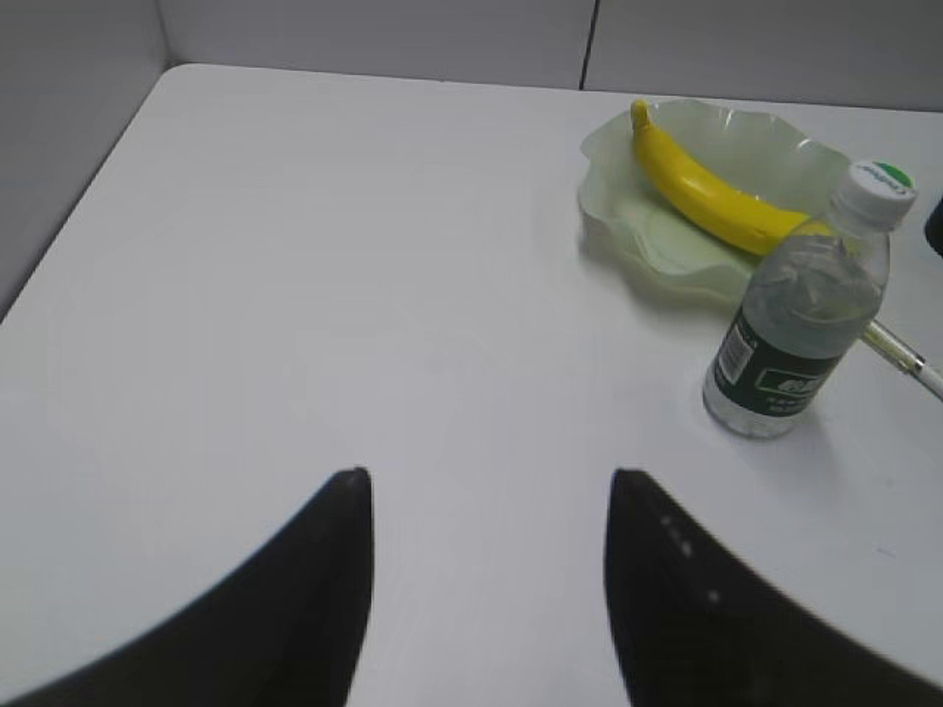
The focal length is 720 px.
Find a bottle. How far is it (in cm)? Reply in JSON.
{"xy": [814, 295], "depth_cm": 35.3}
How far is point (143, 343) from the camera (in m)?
0.449
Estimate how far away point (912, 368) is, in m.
0.473
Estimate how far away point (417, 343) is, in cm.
46.3
